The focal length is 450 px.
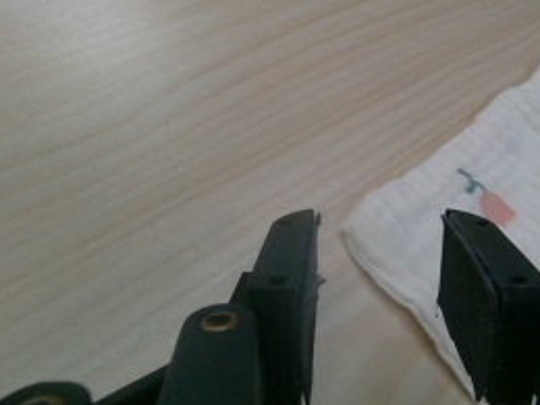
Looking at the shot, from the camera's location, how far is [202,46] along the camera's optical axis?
7.67 inches

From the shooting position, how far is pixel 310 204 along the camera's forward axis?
0.158 metres

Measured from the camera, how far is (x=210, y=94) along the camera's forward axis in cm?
18.1

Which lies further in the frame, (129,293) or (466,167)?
(466,167)

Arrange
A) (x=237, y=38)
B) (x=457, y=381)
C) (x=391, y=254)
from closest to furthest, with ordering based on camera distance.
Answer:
(x=457, y=381) < (x=391, y=254) < (x=237, y=38)

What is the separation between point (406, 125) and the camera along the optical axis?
7.17 inches

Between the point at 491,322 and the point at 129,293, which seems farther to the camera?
the point at 129,293

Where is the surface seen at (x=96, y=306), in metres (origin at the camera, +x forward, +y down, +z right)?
(0.134, 0.029, -0.048)

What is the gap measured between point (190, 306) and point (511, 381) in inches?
3.60

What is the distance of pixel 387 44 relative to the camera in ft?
0.685

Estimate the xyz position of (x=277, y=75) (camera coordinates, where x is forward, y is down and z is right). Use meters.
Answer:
(0.190, -0.052, 0.004)

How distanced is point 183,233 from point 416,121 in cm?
10.5

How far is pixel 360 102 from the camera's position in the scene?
18.7 cm

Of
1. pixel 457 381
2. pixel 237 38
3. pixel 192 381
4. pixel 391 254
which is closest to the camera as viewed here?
pixel 192 381

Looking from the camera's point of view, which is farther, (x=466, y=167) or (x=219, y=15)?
(x=219, y=15)

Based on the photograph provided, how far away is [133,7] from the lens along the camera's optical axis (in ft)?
0.666

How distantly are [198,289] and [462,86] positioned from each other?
0.487 ft

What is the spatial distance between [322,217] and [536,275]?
0.090 m

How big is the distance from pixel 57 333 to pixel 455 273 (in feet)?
0.347

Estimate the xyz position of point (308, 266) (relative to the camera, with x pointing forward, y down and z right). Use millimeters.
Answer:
(84, 12, 7)

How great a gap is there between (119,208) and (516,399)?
124 mm

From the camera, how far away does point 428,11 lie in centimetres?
22.7

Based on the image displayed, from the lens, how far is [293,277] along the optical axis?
0.076m
